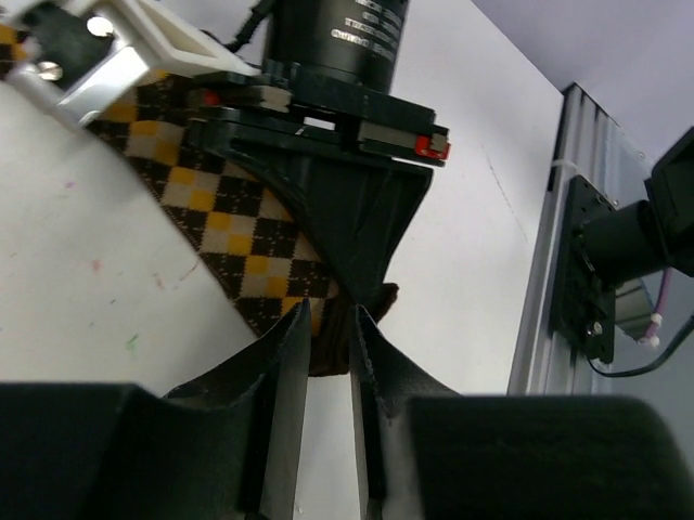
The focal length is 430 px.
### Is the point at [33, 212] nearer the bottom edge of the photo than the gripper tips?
No.

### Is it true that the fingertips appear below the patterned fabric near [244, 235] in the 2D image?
Yes.

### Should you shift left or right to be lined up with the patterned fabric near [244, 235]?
From what I can see, left.

